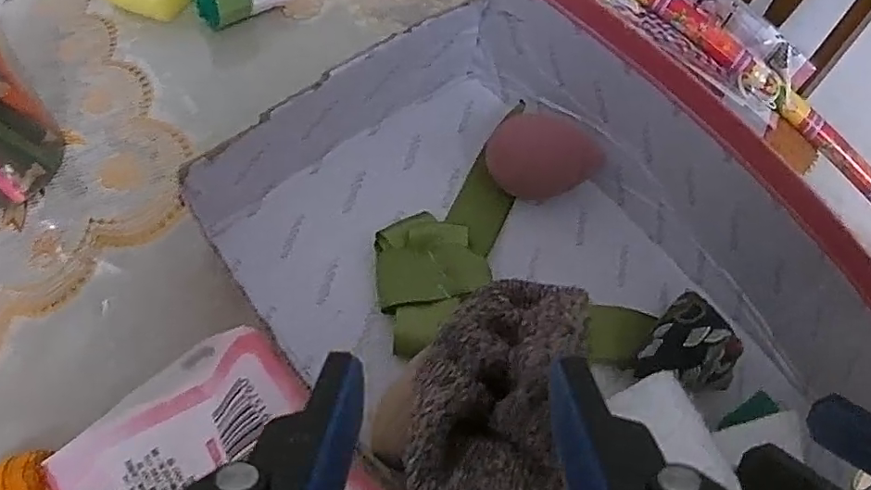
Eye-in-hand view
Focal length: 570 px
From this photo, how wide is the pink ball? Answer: 4.7 centimeters
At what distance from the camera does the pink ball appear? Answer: 24.5 centimeters
